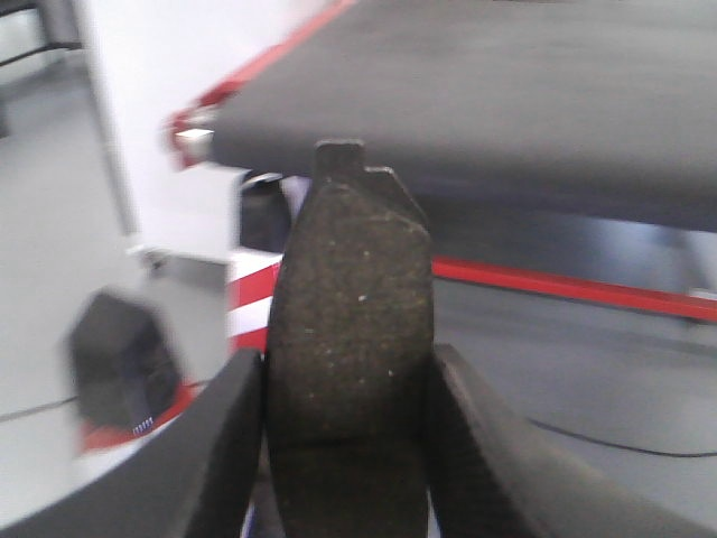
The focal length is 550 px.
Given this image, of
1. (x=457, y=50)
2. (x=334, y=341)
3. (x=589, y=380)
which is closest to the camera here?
(x=334, y=341)

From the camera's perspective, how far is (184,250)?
181.2 centimetres

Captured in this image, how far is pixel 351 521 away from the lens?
0.381ft

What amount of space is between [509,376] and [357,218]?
1507 mm

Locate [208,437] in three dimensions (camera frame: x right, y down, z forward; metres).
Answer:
(-0.020, 0.029, 0.083)

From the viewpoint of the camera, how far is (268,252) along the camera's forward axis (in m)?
1.035

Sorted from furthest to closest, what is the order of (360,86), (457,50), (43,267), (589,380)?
1. (43,267)
2. (589,380)
3. (457,50)
4. (360,86)

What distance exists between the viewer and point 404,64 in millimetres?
986

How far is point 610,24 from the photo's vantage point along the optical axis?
1.129 meters

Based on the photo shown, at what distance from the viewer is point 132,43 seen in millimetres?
1390

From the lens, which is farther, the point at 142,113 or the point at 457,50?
the point at 142,113

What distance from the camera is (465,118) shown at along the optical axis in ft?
2.616

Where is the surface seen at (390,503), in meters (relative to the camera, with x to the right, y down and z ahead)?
(0.009, 0.054, 0.115)

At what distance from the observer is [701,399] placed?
4.708 ft

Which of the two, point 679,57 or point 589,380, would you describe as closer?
point 679,57

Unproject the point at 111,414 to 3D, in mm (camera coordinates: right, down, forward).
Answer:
(-319, 231, 758)

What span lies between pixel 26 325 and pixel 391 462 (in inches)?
73.27

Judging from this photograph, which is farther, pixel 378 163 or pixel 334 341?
pixel 378 163

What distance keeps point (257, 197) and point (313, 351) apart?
0.883 metres

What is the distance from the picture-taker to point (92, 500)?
0.222 feet

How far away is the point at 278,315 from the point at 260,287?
979 millimetres

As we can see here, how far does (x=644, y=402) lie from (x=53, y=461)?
1.470 meters

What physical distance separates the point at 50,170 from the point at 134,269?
945 millimetres
